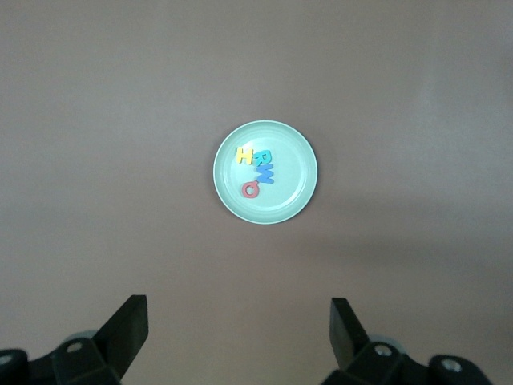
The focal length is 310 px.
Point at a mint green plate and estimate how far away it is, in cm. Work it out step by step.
Pixel: (280, 200)
Opposite edges: (213, 172), (317, 172)
Apparent size = 317 - 213 = 104 px
Physical size ~ 19.9 cm
Depth = focal length * physical size / apparent size = 310 * 19.9 / 104 = 59.3 cm
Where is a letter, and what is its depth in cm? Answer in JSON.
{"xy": [241, 156], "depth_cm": 61.2}
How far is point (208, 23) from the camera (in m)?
0.593
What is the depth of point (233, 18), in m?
0.590
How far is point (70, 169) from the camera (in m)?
0.640
